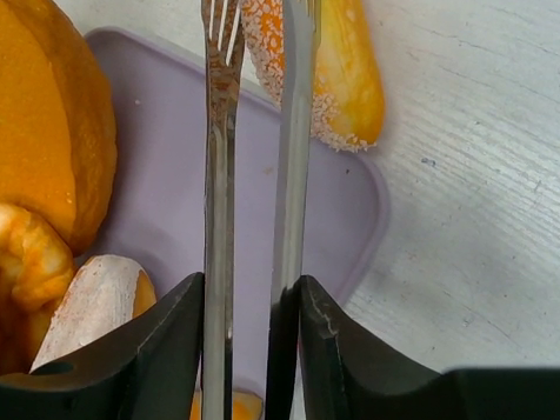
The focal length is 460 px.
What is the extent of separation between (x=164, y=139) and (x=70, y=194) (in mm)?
64

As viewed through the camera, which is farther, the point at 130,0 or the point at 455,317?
the point at 130,0

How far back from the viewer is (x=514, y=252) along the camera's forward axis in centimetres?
20.9

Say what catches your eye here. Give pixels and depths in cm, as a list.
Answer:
- tray (164, 158): 27.7 cm
- oval loaf (17, 99): 22.4 cm

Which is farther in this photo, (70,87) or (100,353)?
(70,87)

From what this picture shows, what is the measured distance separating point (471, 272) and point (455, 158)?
0.05 meters

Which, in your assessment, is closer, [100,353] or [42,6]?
[100,353]

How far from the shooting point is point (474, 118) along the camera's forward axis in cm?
21.5

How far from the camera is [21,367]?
0.25 metres

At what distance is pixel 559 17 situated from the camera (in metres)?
0.20

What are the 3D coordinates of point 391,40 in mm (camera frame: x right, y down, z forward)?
(54, -82, 228)

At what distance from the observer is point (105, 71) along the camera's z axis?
0.29 meters

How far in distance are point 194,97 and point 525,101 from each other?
0.17 m

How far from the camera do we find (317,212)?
24.1 cm

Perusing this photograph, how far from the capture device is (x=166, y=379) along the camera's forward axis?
9.2 cm

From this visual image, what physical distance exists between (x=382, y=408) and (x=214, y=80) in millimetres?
129

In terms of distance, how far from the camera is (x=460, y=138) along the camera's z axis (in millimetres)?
217

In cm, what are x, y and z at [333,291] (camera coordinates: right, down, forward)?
(2.8, 4.2, 23.9)
